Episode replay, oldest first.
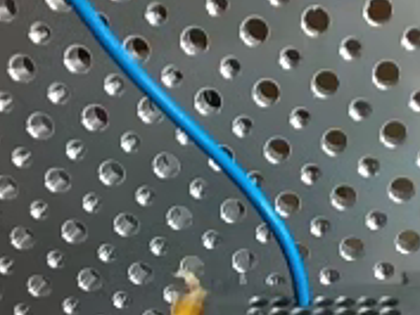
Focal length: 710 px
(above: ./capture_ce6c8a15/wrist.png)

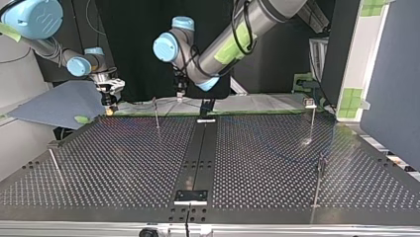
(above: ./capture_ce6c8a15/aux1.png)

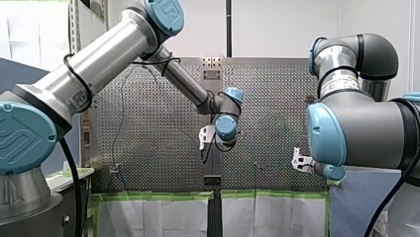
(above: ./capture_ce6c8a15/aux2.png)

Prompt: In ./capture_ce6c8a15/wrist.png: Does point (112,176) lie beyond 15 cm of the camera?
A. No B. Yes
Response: B

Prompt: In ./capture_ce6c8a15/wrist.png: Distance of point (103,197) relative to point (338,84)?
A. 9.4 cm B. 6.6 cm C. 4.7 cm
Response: A

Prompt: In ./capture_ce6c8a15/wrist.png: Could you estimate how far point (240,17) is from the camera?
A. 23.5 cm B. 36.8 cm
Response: A

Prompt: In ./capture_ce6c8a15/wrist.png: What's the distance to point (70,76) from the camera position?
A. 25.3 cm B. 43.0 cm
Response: A

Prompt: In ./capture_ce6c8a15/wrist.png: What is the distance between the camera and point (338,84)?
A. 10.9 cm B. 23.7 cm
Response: B

